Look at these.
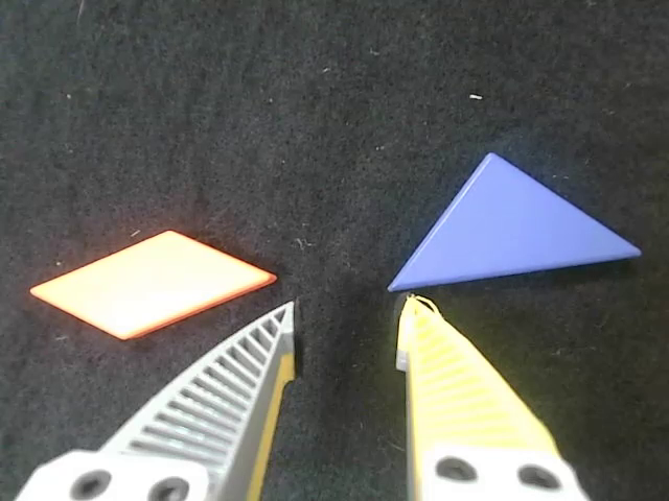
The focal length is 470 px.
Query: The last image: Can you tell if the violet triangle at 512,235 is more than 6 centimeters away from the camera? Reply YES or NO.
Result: YES
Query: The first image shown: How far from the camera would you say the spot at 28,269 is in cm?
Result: 16.5
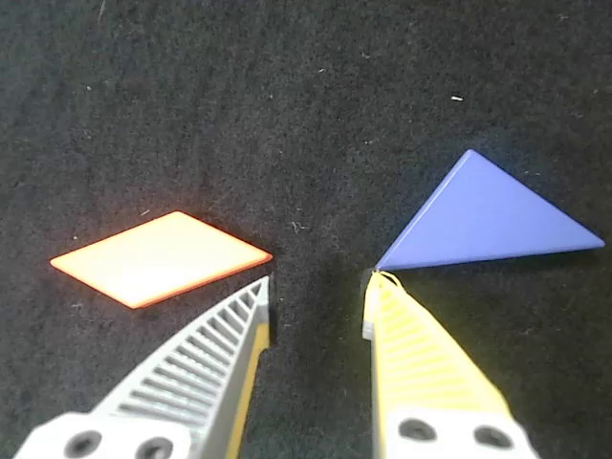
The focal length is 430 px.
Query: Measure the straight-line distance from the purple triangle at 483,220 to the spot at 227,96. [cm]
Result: 9.8
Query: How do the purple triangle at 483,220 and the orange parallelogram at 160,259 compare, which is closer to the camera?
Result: purple triangle
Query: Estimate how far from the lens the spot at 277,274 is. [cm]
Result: 15.2
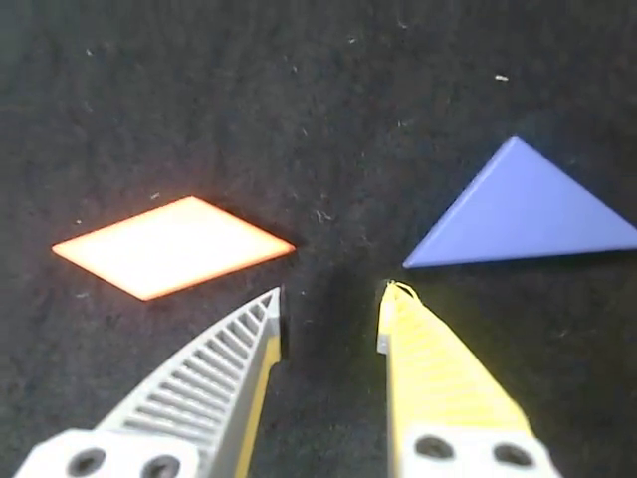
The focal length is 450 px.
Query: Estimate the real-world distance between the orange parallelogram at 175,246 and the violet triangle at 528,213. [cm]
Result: 10.8
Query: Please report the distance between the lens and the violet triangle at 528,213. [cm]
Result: 12.7
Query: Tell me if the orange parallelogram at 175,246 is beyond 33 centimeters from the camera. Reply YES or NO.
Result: NO
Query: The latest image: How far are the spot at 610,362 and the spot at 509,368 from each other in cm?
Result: 2.9
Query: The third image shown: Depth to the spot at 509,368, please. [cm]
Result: 13.7
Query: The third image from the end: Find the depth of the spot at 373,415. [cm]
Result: 14.2
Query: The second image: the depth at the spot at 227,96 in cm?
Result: 16.1
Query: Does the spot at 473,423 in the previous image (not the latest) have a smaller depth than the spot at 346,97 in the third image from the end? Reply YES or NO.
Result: YES
